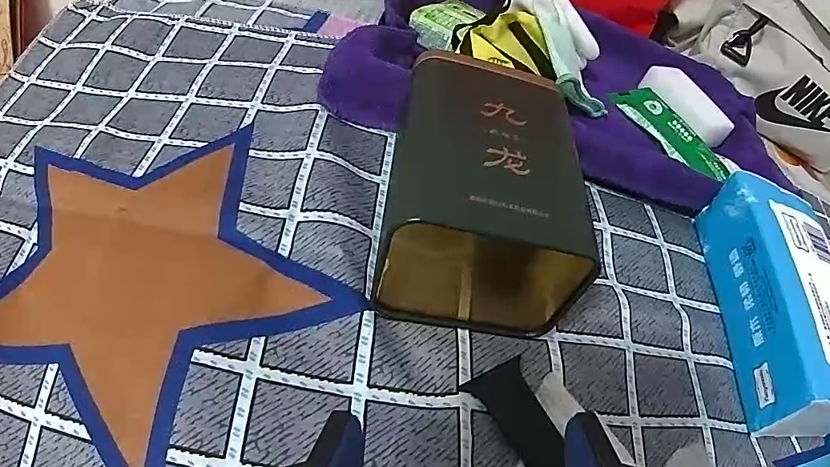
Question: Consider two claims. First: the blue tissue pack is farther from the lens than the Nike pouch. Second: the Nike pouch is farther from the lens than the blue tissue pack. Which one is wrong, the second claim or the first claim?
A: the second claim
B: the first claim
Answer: B

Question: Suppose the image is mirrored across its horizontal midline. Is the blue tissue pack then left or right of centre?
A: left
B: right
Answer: B

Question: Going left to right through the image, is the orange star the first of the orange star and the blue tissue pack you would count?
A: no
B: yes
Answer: B

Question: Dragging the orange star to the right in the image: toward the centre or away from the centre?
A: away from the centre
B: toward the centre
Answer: B

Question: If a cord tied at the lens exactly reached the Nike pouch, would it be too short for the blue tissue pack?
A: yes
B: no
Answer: B

